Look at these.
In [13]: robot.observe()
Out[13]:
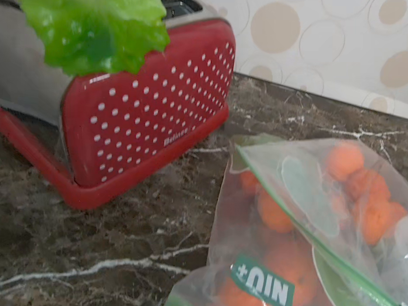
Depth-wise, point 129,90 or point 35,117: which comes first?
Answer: point 129,90
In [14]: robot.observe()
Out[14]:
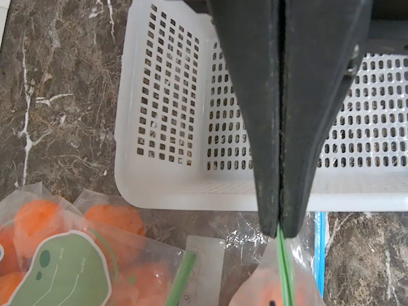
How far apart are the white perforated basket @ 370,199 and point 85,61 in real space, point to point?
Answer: 18.6in
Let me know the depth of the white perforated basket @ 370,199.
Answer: 8.2in
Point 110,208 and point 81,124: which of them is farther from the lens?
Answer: point 81,124
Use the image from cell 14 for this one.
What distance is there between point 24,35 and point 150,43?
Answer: 13.4in
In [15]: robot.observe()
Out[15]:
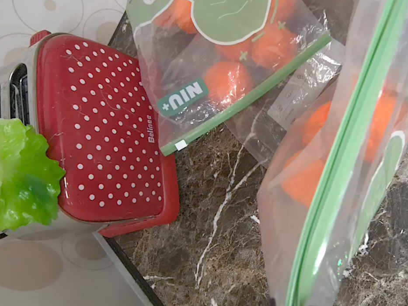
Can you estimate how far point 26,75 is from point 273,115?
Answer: 12.4in
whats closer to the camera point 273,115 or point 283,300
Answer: point 283,300
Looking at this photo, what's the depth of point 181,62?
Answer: 16.3in
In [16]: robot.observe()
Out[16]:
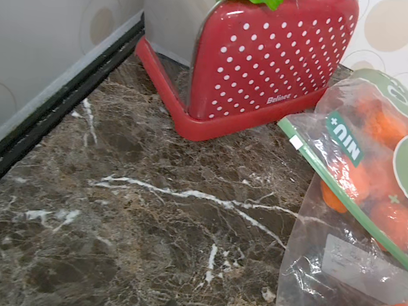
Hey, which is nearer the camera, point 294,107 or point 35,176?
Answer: point 35,176
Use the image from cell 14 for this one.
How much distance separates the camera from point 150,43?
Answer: 14.2in
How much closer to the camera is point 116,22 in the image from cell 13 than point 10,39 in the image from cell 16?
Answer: 3.7in
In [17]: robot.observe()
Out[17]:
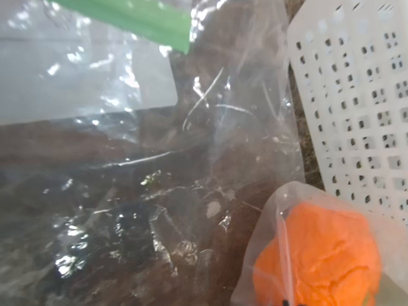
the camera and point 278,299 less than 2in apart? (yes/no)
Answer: no
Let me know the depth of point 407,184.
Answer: 4.9in
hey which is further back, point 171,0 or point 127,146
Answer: point 127,146
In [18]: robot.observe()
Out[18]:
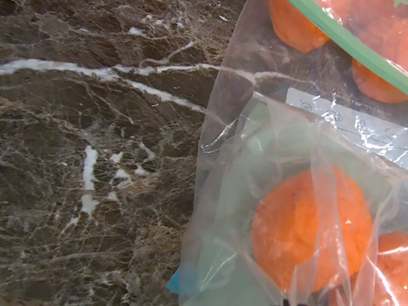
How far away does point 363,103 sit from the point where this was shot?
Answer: 9.2in
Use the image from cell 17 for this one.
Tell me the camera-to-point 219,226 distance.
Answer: 6.6in
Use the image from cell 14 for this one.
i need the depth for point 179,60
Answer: 15.3in
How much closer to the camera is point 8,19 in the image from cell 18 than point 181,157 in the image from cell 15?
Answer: 12.1in
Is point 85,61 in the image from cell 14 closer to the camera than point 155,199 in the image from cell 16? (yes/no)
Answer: no
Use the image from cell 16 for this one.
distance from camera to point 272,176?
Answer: 15.9in
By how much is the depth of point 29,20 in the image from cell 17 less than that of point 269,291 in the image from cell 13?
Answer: 4.1in
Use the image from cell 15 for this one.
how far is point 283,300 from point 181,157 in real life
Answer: 17.9in
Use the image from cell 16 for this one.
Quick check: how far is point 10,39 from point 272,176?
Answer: 13.2in
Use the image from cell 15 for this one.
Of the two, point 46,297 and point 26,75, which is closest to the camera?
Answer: point 26,75
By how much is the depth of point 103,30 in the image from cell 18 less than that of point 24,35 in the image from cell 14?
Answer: 14.3in
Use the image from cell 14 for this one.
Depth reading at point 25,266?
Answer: 15.0in
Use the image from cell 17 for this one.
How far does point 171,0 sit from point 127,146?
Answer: 2.7in
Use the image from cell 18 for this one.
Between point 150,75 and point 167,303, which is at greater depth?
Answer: point 150,75
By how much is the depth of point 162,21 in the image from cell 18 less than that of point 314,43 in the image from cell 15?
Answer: 3.9in
